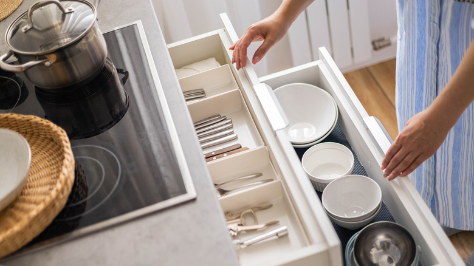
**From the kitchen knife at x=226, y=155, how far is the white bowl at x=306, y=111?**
It's about 1.6 feet.

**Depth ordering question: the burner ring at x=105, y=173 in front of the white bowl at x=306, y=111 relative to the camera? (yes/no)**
yes

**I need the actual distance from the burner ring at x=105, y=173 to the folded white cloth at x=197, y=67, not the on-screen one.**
About 2.3 feet, straight-line.

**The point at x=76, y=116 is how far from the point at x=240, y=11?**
Close to 4.8 feet.

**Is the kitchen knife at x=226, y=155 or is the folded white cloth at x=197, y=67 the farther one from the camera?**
The folded white cloth lies farther out.

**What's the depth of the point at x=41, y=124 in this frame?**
Estimated at 5.4 feet.

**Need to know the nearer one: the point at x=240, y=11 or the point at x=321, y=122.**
The point at x=321, y=122, it seems.

